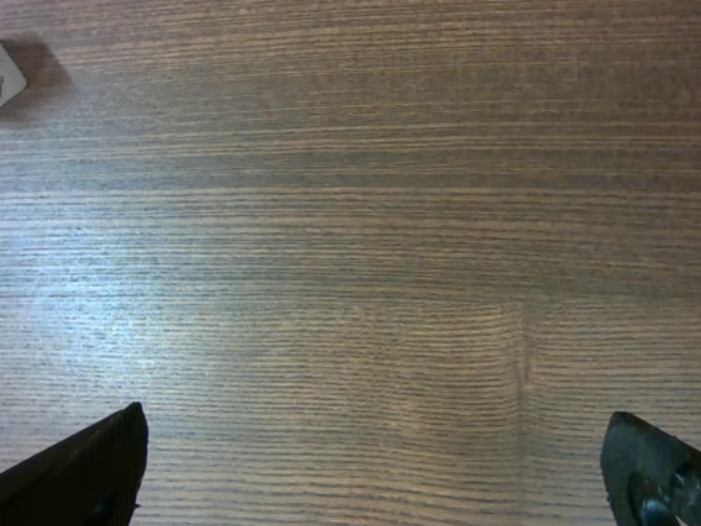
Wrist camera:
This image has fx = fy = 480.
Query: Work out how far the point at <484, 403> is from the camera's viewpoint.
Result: The camera is 0.173 m from the point at <484, 403>.
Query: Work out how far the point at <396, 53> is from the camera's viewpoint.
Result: The camera is 0.196 m from the point at <396, 53>.
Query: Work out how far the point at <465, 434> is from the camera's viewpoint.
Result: The camera is 0.173 m from the point at <465, 434>.
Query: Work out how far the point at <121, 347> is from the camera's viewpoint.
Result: The camera is 0.195 m from the point at <121, 347>.
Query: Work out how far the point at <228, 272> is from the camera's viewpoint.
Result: The camera is 0.193 m from the point at <228, 272>.
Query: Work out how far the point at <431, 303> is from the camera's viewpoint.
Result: The camera is 0.181 m from the point at <431, 303>.
